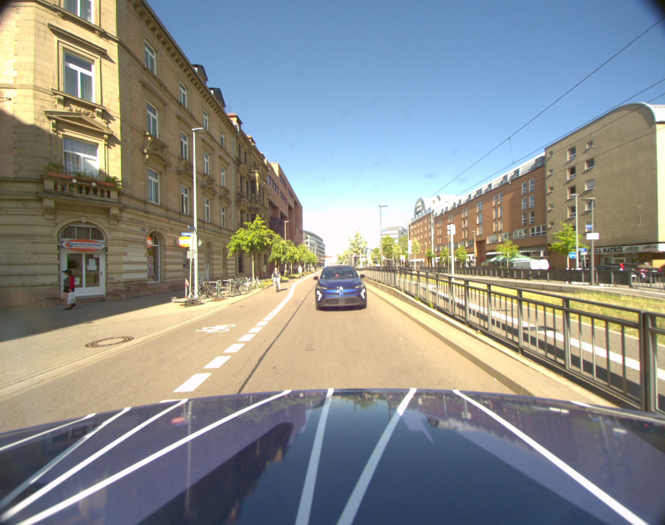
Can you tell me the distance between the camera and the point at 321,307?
7.85 m

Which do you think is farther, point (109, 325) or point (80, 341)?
point (109, 325)

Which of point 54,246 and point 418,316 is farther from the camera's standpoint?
point 54,246

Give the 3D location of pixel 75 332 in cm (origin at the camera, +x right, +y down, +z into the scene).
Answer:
(-737, 200, 688)

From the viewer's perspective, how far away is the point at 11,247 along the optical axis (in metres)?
9.76

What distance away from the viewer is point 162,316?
891 centimetres

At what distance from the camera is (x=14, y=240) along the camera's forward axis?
976 centimetres

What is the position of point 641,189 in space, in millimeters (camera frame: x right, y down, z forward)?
(33523, -7889, 26765)

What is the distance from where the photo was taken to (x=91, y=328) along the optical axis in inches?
285

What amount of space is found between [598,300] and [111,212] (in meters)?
21.4

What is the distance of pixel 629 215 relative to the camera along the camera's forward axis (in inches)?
1095

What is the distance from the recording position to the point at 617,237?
28944 millimetres

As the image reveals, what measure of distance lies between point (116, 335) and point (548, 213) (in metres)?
51.7

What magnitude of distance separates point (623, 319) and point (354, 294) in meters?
7.53

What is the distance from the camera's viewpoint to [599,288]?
39.6 feet

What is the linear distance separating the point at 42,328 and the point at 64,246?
15.7ft

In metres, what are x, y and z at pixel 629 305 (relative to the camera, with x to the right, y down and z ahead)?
(10.96, 1.60, 9.02)

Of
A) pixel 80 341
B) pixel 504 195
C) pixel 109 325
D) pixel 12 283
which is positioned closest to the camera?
pixel 80 341

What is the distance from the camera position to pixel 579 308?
861cm

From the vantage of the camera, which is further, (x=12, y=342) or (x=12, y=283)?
(x=12, y=283)

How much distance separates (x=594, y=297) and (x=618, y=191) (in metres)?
30.6

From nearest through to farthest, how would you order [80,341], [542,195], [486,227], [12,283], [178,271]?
[80,341] < [12,283] < [178,271] < [542,195] < [486,227]

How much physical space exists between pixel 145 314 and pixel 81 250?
483 cm
